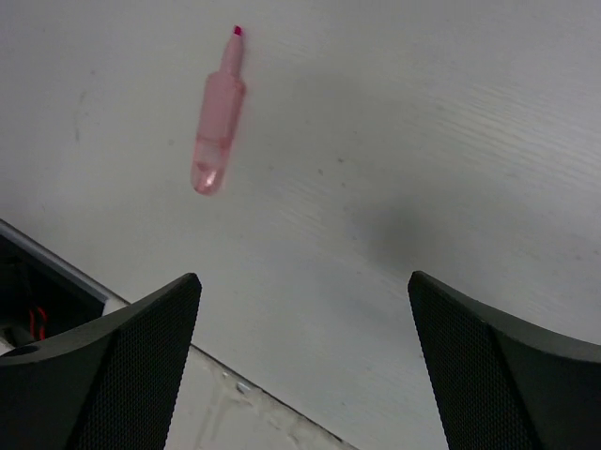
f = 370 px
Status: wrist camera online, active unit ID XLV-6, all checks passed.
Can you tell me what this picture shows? A small translucent pink object with a narrow, darker-tipped end lies on a plain grey surface, with two dark gripper fingers reaching in from the bottom of the view.
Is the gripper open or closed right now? It's open.
More than 46 millimeters wide: is that true of the pink marker seen at (x=218, y=122)? Yes or no? No
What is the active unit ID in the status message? XLV-6
